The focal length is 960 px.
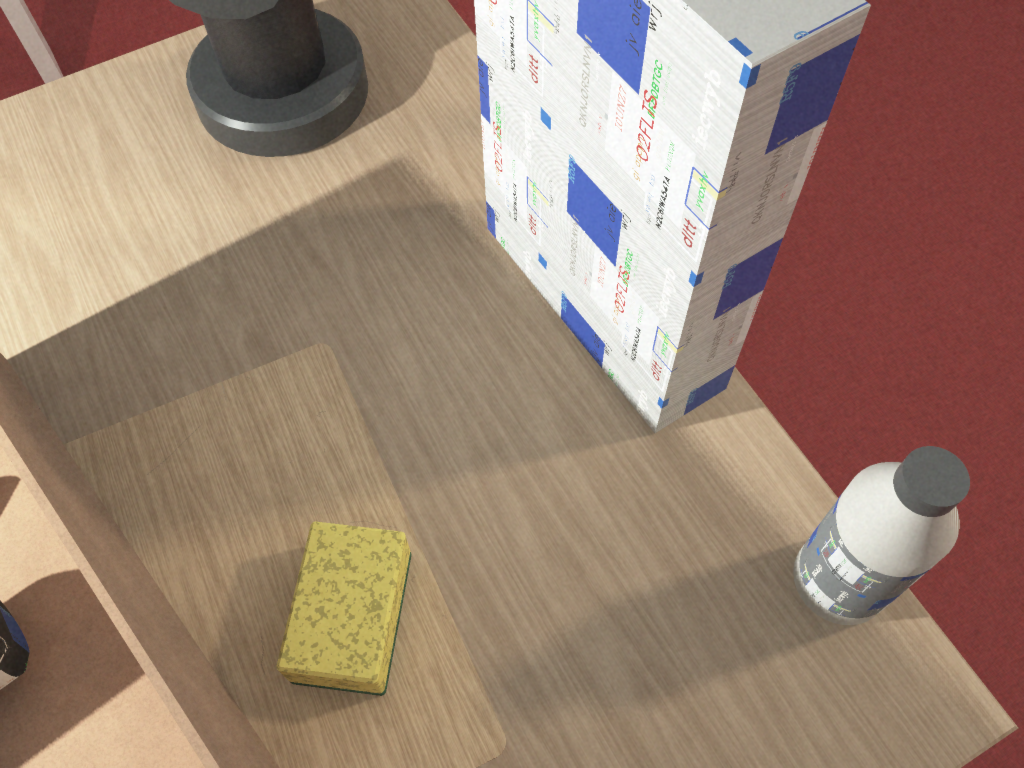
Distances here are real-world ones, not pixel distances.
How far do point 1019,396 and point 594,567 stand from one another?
1.136 meters

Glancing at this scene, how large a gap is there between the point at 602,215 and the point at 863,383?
1.068m

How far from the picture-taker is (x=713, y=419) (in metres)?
0.625

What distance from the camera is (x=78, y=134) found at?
2.468 ft

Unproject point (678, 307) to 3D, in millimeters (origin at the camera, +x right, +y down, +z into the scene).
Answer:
(86, -40, 500)

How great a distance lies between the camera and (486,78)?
0.566 meters

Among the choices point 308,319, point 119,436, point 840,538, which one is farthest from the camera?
point 308,319

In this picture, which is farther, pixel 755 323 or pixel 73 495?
pixel 755 323

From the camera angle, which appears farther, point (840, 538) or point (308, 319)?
point (308, 319)

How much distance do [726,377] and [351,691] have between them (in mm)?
298

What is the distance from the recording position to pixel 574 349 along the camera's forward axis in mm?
652

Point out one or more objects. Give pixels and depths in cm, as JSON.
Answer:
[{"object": "box", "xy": [655, 168], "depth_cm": 44.9}, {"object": "bottle", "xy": [882, 535], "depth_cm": 46.3}]

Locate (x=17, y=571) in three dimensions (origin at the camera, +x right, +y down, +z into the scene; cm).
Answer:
(-29.7, 11.3, 57.9)

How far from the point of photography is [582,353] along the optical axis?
65.0cm

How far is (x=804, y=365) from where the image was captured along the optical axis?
4.876 ft

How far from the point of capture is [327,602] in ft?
1.745

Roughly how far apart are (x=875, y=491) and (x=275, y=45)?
498 mm

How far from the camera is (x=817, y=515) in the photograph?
592mm
